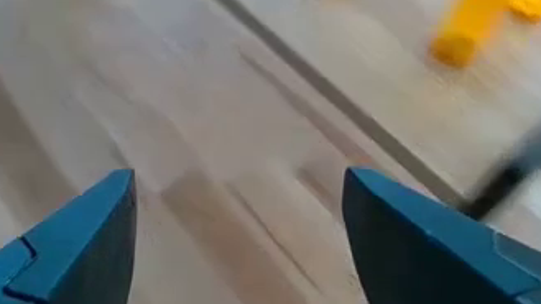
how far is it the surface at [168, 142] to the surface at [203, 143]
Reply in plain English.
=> The segment joining the surface at [168, 142] and the surface at [203, 143] has a length of 0.026 m.
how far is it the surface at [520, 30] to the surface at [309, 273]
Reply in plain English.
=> The segment joining the surface at [520, 30] and the surface at [309, 273] has a length of 0.192 m.
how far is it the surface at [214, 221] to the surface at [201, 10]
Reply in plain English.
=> The segment joining the surface at [214, 221] and the surface at [201, 10] has a length of 0.212 m.
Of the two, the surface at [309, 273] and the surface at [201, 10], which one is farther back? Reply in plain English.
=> When the surface at [309, 273] and the surface at [201, 10] are compared by camera distance, the farther is the surface at [201, 10].
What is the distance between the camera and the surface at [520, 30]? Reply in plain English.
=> The scene depth at the surface at [520, 30] is 0.301 m.
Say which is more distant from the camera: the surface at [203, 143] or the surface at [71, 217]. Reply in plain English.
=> Between the surface at [203, 143] and the surface at [71, 217], the greater distance from the camera belongs to the surface at [203, 143].
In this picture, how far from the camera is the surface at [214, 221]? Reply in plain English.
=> From where the picture was taken, the surface at [214, 221] is about 0.371 m away.
